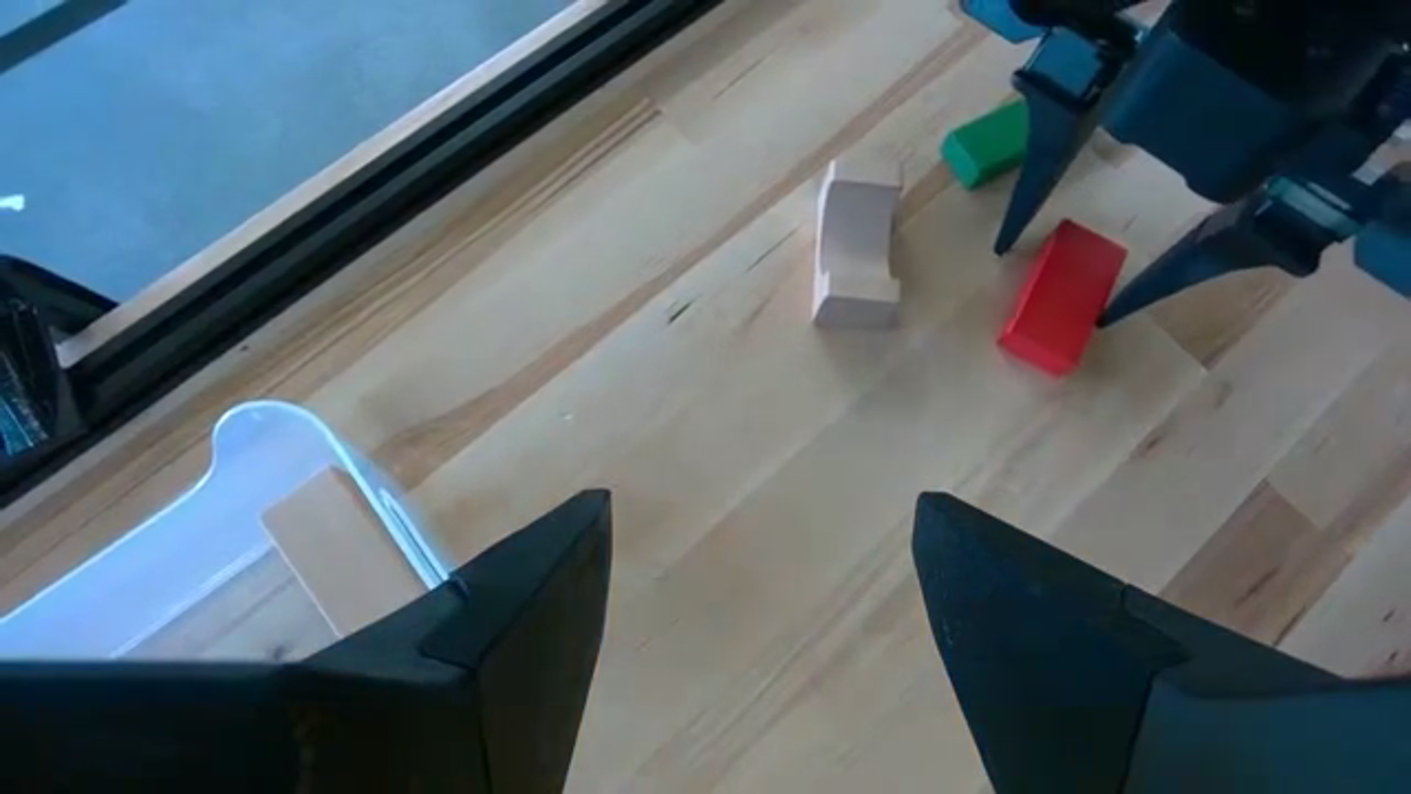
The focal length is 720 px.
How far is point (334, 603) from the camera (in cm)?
23.7
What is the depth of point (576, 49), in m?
0.322
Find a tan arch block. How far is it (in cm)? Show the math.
Position in the image: (856, 243)
Endpoints: (854, 328), (858, 151)
Apparent size = √((858 − 854)² + (328 − 151)²) = 177 px
Real size ≈ 7.2 cm
Distance from the camera = focal length × real size / apparent size = 720 × 7.2 / 177 = 29.3 cm
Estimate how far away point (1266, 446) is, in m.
0.297
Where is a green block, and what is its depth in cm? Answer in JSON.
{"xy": [986, 144], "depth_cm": 31.4}
